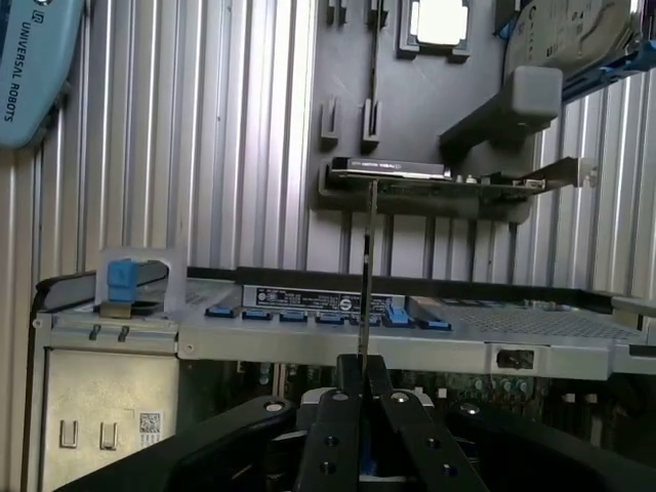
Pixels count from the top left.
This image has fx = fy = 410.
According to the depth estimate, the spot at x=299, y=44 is 36.4 cm from the camera.
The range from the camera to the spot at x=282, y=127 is 36.6 cm.
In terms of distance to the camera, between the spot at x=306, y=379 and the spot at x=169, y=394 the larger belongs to the spot at x=306, y=379.
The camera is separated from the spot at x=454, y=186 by 30.0 cm.
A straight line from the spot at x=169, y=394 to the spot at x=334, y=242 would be 20.5 cm long.
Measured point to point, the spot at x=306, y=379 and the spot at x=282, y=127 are 22.7 cm apart.
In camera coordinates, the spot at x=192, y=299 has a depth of 26.2 cm.
